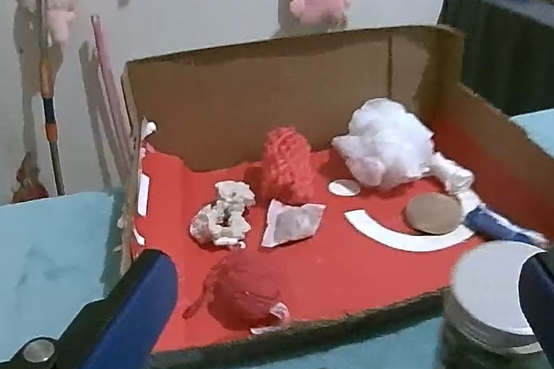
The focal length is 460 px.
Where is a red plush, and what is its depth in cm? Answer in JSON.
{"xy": [289, 176], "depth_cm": 40.9}
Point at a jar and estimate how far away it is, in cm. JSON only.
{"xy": [489, 349], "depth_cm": 16.7}
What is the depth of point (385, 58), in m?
0.500
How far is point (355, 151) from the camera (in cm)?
44.9
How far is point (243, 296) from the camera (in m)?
0.289
